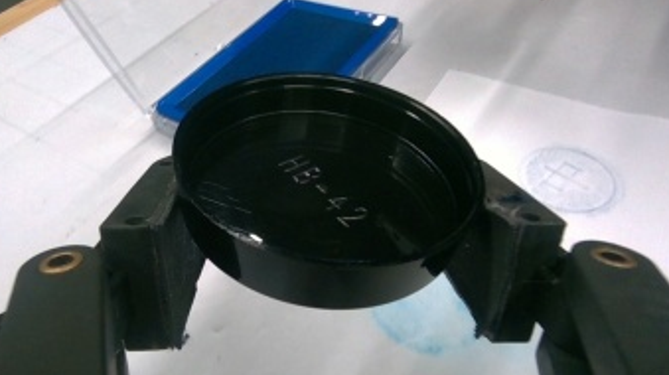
- From the camera's view, to catch the round blue imprint near (425,322) before it topples sideways into the round stamp near (571,182), put the support on its right or left side?
- right
- Looking at the front of a transparency of this image, is the round blue imprint near (425,322) on the right or left of the round stamp near (571,182)?
- left
